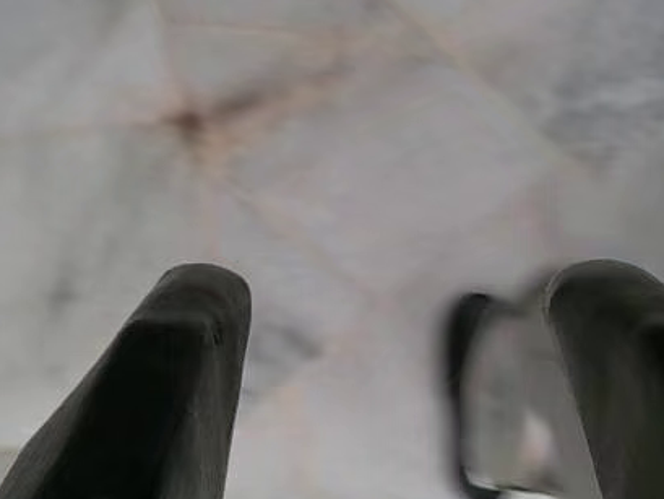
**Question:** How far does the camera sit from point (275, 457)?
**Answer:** Depth: 62.4 cm.

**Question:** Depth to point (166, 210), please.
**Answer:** It's about 64.2 cm away.

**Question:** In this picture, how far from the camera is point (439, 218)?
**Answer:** 61.6 cm, roughly.

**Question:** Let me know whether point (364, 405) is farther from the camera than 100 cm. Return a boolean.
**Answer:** false

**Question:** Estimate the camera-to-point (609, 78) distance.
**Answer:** It's roughly 60.0 cm from the lens.

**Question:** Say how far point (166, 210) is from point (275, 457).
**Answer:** The distance is about 25.9 cm.

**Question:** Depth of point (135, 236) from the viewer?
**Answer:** Depth: 63.9 cm.

